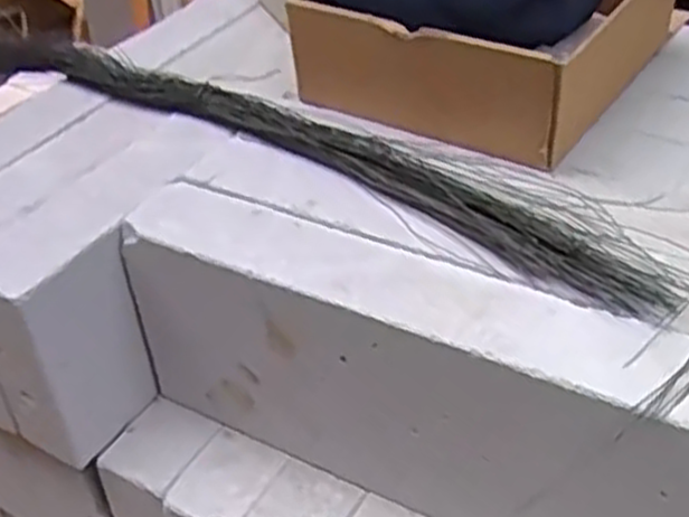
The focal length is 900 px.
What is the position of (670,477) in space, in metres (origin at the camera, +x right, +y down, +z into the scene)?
(0.191, 0.128, 0.527)

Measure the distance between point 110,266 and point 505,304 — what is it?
12.19 inches

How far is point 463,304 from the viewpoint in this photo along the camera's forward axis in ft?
1.954

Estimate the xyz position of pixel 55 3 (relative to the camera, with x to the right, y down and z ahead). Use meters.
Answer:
(-0.724, -0.638, 2.251)

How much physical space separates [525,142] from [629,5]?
5.79 inches

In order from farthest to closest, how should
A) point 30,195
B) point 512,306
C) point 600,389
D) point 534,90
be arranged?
point 30,195 > point 534,90 > point 512,306 > point 600,389

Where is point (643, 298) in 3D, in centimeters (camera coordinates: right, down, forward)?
(19.3, 2.6, 58.1)

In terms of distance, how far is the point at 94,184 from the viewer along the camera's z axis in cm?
74.5

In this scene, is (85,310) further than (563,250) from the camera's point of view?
Yes

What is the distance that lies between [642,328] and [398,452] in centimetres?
20.3

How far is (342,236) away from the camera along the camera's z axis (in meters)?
0.666

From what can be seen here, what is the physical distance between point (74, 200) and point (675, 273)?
46.3 centimetres

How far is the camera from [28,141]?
2.642 ft

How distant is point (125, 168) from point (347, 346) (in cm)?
26.5

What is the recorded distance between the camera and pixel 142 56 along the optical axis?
90.4 centimetres

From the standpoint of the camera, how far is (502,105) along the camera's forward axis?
0.685 m

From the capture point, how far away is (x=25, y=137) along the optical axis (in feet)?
2.659

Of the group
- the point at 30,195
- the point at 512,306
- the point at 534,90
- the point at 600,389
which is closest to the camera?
the point at 600,389

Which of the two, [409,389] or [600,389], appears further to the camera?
[409,389]

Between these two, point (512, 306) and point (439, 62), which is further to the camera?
point (439, 62)

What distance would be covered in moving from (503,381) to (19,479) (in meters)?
0.599

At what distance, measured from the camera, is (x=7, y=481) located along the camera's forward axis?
0.971 meters

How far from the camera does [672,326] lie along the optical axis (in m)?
0.563
